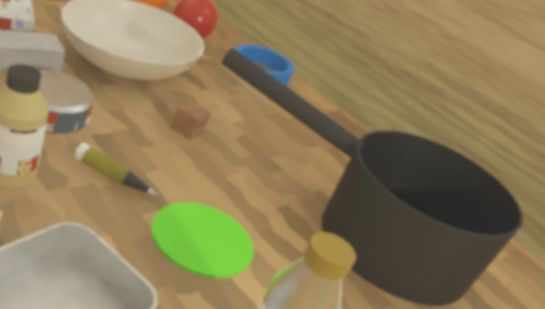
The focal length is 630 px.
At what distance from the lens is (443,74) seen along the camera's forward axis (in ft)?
3.327

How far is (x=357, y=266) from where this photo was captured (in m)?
0.646

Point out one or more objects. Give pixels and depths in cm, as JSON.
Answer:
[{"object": "bottle", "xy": [15, 128], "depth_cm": 52.5}, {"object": "coaster", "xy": [202, 240], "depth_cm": 59.5}, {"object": "block", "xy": [190, 119], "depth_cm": 73.4}]

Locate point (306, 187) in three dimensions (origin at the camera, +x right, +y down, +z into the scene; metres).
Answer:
(0.037, 0.039, 0.751)

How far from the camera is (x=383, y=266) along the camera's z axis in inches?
24.86

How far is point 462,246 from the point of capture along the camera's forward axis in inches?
23.89

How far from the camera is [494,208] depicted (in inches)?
27.97

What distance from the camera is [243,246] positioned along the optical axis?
0.611m

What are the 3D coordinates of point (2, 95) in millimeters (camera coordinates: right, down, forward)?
(-236, -52, 521)

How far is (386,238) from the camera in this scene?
0.620 m

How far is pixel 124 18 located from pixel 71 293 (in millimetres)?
530

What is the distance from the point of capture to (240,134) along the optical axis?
0.799 m
